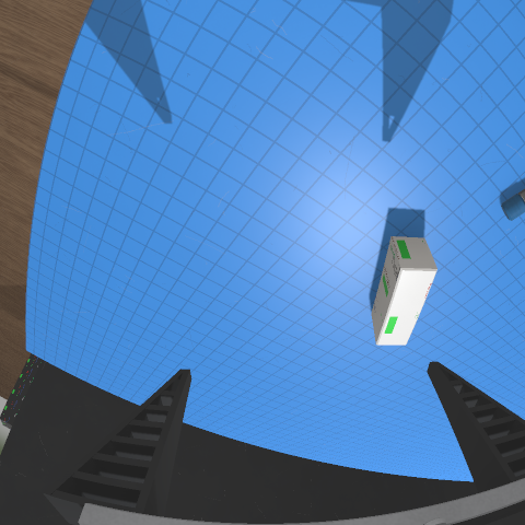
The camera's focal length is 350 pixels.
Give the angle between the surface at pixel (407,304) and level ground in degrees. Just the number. 0
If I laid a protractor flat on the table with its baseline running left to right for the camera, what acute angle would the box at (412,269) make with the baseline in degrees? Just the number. 88
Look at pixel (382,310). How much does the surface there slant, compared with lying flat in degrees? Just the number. 89
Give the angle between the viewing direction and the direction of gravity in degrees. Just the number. 42
